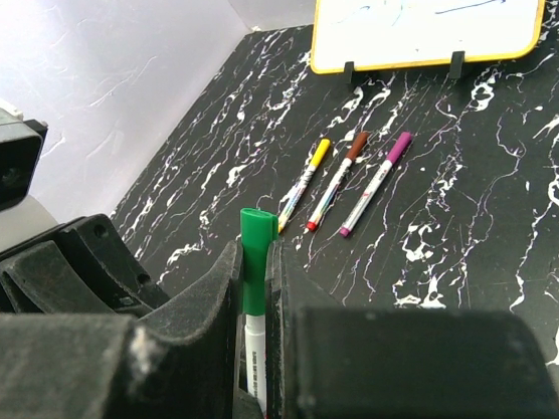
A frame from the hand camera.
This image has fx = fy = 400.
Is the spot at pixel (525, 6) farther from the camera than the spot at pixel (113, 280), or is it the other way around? the spot at pixel (525, 6)
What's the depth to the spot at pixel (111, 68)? about 71.9 cm
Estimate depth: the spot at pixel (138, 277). about 19.3 cm
